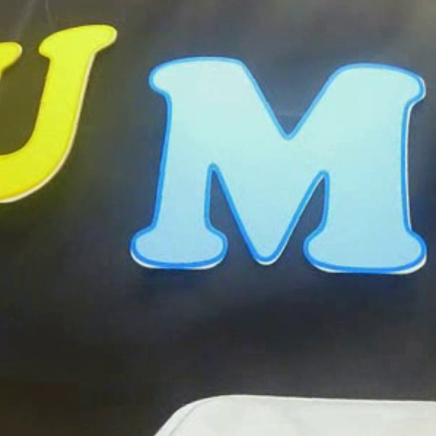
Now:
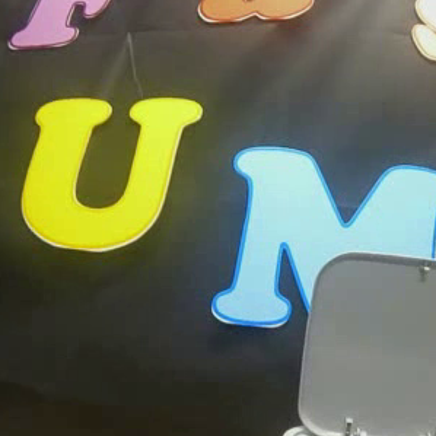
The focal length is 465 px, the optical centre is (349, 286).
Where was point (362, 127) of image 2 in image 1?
[304, 30]
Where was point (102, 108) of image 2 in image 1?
[12, 49]
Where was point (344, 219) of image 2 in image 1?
[286, 130]
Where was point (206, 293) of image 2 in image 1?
[125, 235]
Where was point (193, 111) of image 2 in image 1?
[106, 35]
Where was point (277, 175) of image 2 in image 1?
[200, 87]
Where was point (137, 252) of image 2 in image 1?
[51, 198]
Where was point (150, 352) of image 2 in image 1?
[73, 312]
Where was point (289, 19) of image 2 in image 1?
out of view
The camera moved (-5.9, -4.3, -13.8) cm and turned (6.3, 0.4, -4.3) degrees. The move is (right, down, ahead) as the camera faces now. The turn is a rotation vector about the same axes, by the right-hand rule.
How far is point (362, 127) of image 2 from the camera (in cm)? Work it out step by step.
Match in image 1: (304, 30)
Lens distortion: too large to triangulate
Depth by eye: about 70.5 cm
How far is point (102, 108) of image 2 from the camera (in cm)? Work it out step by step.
Match in image 1: (12, 49)
Lens distortion: too large to triangulate
Depth by eye: about 63.5 cm
